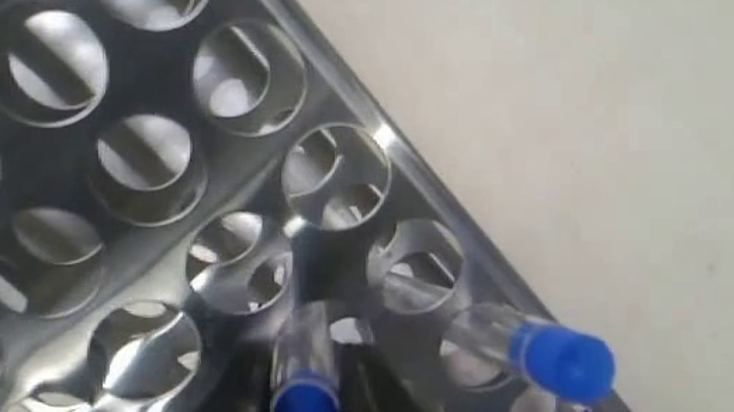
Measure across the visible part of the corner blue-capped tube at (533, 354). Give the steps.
True size ≈ 1.1 cm
Edge pixels: (523, 375), (549, 322)
Apparent size = √((549 − 523)² + (375 − 322)²) = 59 px
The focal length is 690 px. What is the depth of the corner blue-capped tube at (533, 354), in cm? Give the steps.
Depth = focal length × true size ÷ apparent size = 690 × 1.1 ÷ 59 = 12.9 cm
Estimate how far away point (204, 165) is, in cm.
13.4
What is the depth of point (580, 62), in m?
0.243
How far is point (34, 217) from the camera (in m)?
0.131
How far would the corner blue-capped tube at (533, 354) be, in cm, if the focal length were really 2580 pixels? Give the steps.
Depth = focal length × true size ÷ apparent size = 2580 × 1.1 ÷ 59 = 48.1 cm
